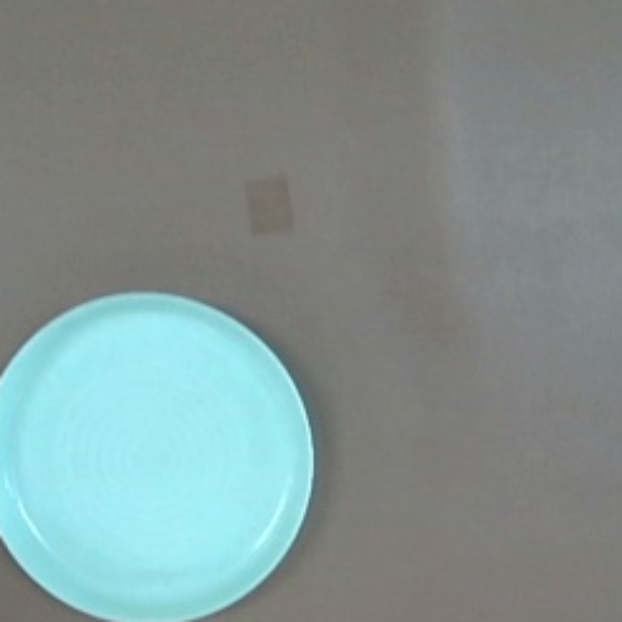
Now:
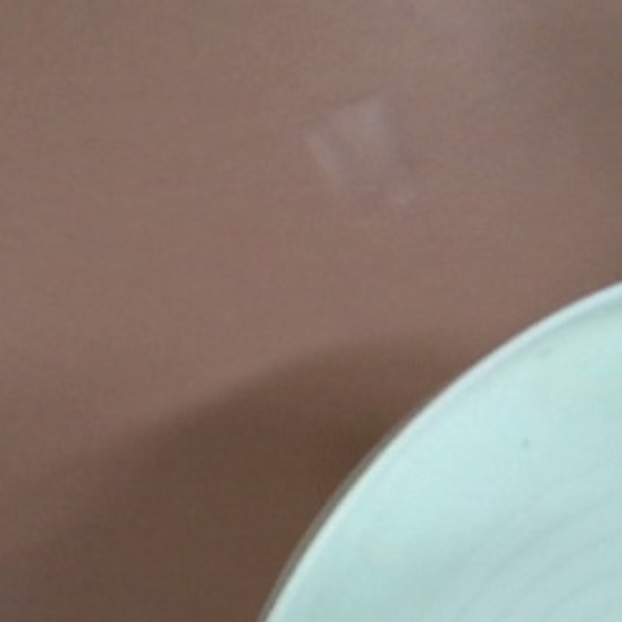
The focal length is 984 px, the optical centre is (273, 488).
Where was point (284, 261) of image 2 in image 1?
[215, 234]
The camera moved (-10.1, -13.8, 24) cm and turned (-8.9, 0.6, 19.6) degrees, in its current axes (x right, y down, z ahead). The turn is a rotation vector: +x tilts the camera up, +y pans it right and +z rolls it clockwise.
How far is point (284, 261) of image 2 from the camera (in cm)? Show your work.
Match in image 1: (215, 234)
Lens distortion: small
Corrected for the turn = (215, 234) rotated by (8.9, -0.6, -19.6) degrees = (88, 104)
Disparity in x = 88 − 284 = -196 px
Pixels from centre = 88 − 273 = -185 px
Depth = (focal length × move right − pixels from centre × move ahead) / disparity = (984 × (-10.1) − (-185) × 24) / (-196) = (-9938.4 − (-4440)) / (-196) = -5498.4 / (-196) = 28.1 cm
